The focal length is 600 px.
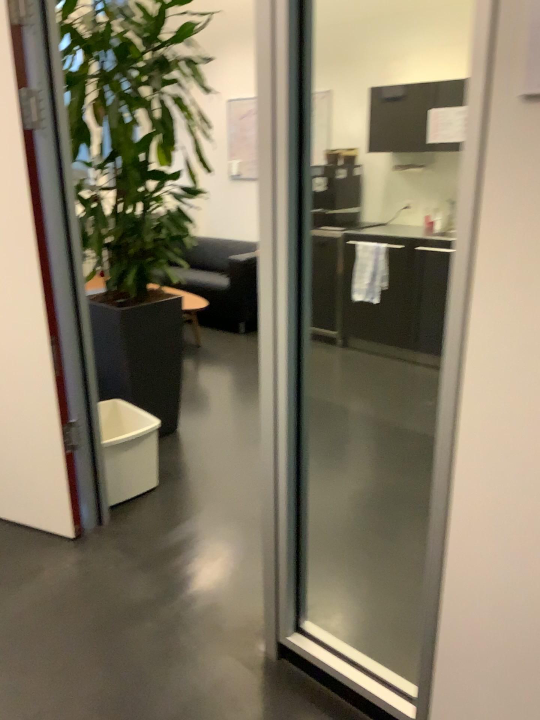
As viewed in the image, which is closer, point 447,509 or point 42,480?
point 447,509

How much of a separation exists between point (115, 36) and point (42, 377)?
1.49 m

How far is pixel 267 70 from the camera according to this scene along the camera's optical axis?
1.27 meters

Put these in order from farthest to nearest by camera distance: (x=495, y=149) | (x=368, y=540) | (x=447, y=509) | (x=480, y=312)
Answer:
(x=368, y=540)
(x=447, y=509)
(x=480, y=312)
(x=495, y=149)

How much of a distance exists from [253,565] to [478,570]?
1089 millimetres

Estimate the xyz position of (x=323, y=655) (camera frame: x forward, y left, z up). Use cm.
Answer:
(164, -15, -83)

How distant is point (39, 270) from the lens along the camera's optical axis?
2.05m

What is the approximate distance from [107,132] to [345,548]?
2014 millimetres

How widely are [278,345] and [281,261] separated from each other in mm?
210

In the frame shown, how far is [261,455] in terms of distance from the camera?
2908 mm

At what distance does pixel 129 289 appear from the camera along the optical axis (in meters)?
2.83

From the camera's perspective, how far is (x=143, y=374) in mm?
3014

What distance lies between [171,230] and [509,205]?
1997 mm

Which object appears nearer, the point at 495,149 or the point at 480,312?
the point at 495,149

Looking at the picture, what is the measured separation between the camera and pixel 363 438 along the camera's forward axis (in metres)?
3.13

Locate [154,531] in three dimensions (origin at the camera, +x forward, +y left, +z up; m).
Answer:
(2.35, 0.45, -0.70)

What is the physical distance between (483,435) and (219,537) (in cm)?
142

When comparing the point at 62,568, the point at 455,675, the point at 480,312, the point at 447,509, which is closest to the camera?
the point at 480,312

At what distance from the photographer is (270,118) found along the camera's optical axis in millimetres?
1298

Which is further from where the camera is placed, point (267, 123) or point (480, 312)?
point (267, 123)

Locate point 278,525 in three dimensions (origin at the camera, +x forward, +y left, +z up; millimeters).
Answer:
(1627, -26, -470)

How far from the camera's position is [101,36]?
97.8 inches

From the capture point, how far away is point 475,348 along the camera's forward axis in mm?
1111
